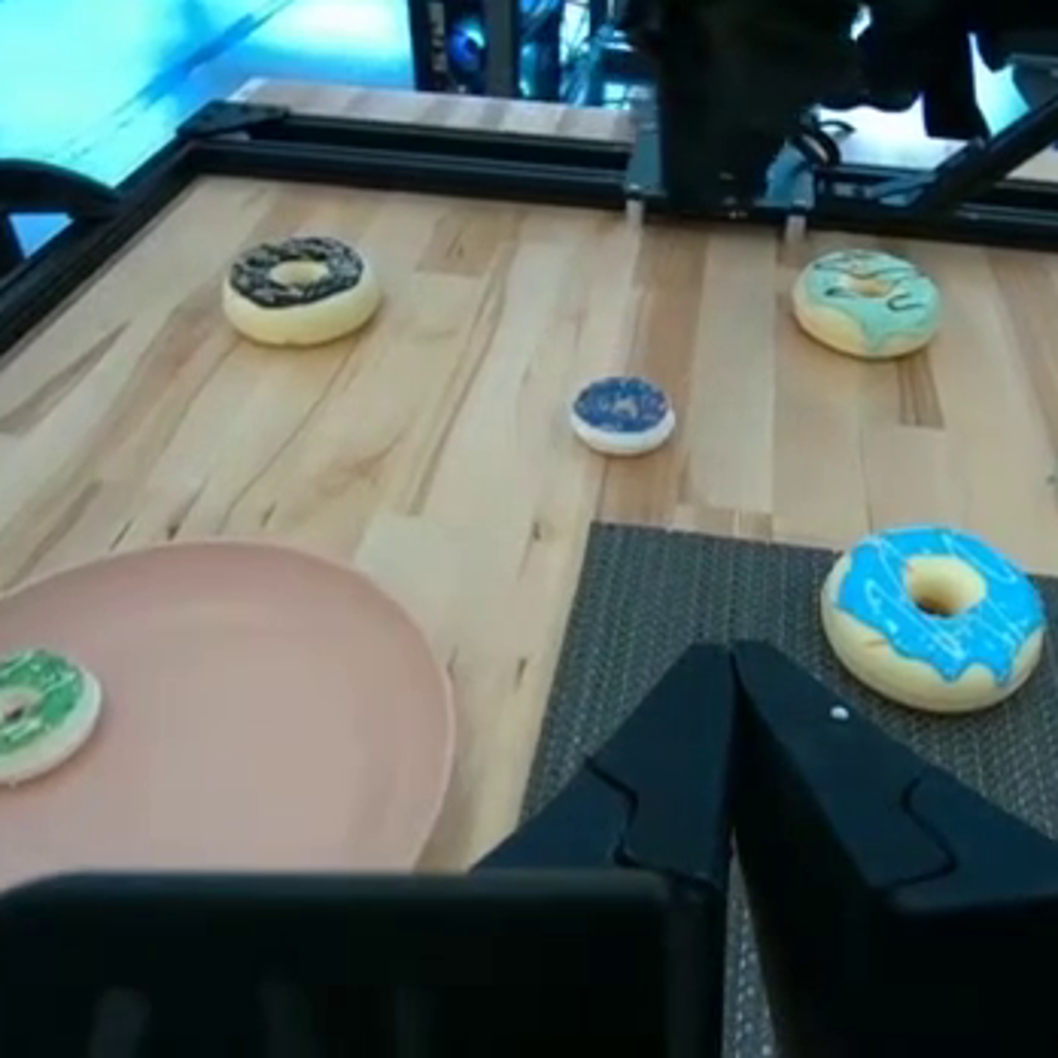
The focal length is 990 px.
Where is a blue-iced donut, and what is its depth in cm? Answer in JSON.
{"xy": [931, 606], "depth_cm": 38.0}
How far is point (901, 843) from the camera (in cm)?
6.3
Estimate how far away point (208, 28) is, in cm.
366.9
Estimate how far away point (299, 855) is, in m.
0.305
